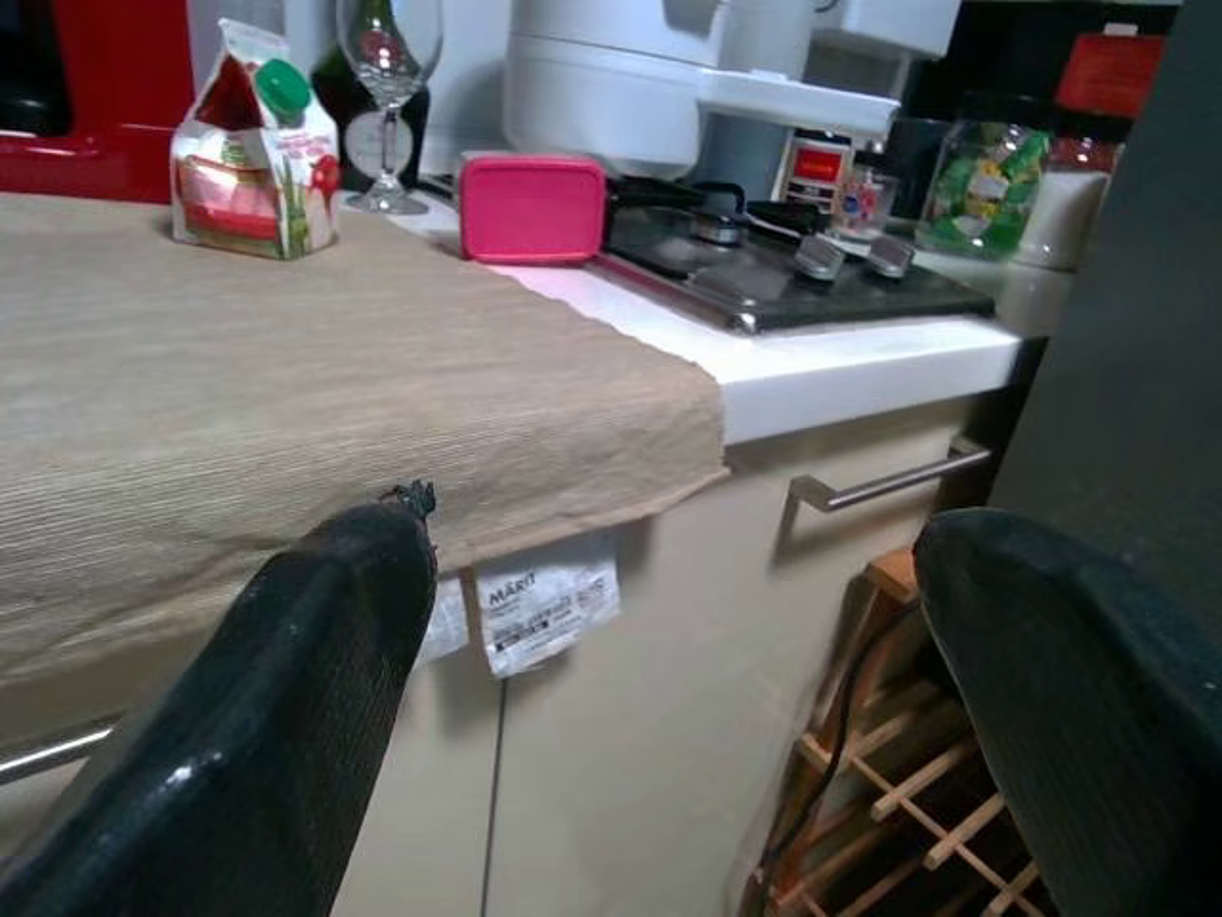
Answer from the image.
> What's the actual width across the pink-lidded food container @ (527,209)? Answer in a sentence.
The pink-lidded food container @ (527,209) measures 6.7cm across.
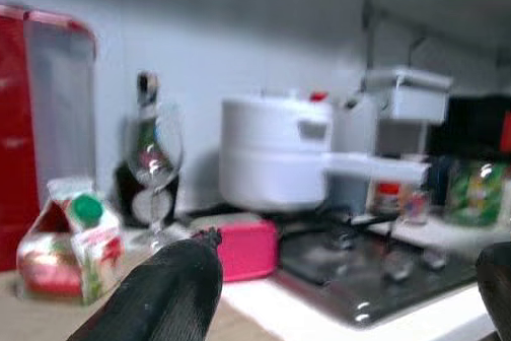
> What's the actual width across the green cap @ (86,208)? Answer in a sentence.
The green cap @ (86,208) measures 3.0cm across.
